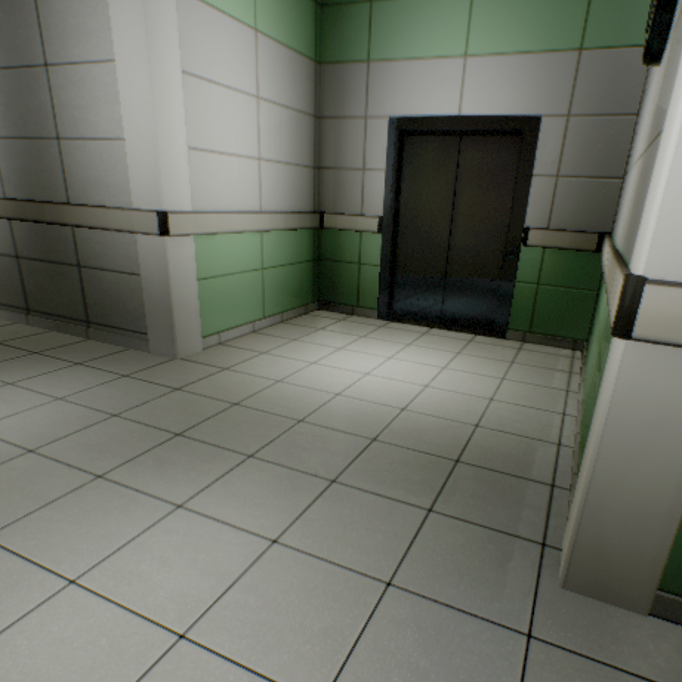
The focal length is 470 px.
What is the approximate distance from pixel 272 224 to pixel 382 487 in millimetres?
3309

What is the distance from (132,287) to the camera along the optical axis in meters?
4.07

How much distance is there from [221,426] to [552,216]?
3.64 metres

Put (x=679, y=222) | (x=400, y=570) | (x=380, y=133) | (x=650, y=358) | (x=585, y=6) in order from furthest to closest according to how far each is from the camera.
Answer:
1. (x=380, y=133)
2. (x=585, y=6)
3. (x=400, y=570)
4. (x=650, y=358)
5. (x=679, y=222)

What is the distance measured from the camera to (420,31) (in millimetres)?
4755

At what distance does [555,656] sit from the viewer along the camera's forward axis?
1.37m

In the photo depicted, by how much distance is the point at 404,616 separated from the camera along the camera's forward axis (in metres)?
1.52

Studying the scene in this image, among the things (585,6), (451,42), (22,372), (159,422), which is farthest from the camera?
(451,42)

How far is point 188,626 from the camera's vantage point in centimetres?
148

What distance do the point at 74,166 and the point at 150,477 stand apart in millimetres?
2880

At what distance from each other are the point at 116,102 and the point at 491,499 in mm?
3679

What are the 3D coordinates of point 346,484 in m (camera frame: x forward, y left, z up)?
(2.28, -0.03, -0.71)

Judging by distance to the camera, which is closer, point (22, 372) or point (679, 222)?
point (679, 222)

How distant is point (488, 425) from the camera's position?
2.95 meters

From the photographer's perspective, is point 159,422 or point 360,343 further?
point 360,343

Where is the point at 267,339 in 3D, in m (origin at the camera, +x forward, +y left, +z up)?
(4.65, 0.70, -0.01)

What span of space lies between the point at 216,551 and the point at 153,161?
9.42 ft

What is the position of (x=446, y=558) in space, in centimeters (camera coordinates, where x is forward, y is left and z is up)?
(178, -42, -87)

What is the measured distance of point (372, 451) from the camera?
2.59m

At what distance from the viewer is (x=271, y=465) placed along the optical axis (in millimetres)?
2441

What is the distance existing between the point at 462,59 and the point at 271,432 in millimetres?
3978

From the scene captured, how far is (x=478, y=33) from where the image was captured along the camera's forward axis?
4.52 m

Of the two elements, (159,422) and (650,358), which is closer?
(650,358)
